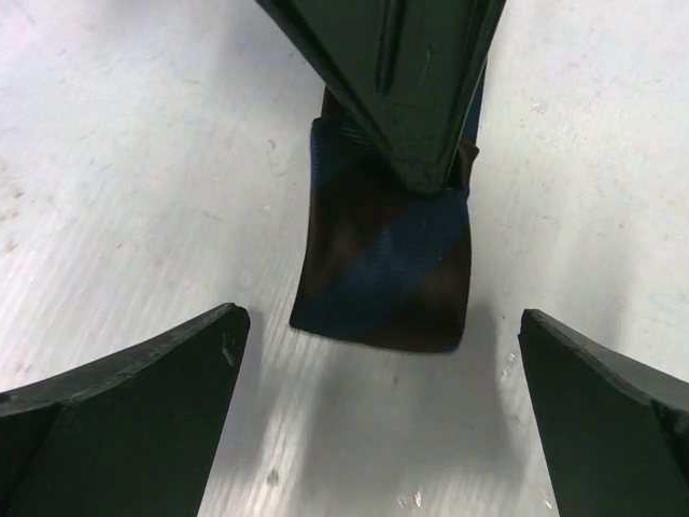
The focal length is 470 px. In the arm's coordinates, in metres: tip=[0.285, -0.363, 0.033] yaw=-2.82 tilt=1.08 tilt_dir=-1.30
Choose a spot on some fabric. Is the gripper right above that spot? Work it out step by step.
Fabric: at (381, 298)
Spot straight below the gripper: (380, 317)
Gap right in the picture ≈ -0.001 m
Gap up in the picture ≈ 0.003 m
Picture right, in the arm's axes = (cos(yaw), sin(yaw)) = (cos(-2.82), sin(-2.82)) = (-0.949, -0.316)
Picture up, in the arm's axes = (-sin(yaw), cos(yaw)) = (0.316, -0.949)
Move = gap right · picture right + gap up · picture up = -0.001 · (-0.949, -0.316) + 0.003 · (0.316, -0.949) = (0.002, -0.003) m
New position = tip + move = (0.285, -0.363) + (0.002, -0.003) = (0.287, -0.366) m
Length of the move = √(0.002² + (-0.003)²) = 0.004 m
Lined up (within 0.02 m)? 0.004 < 0.02, so yes
